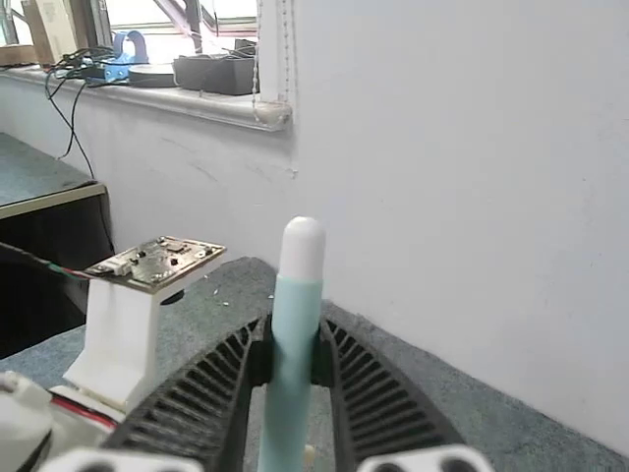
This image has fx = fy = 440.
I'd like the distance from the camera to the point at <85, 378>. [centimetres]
15.9 centimetres, roughly.
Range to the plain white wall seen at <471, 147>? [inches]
It's roughly 17.6 inches from the lens.
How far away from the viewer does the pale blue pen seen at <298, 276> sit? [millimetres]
It's 115 millimetres away.
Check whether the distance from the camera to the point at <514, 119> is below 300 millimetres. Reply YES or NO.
NO.
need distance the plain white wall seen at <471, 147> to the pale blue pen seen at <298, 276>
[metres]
It's about 0.381 metres.
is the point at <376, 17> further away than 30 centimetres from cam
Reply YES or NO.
YES.
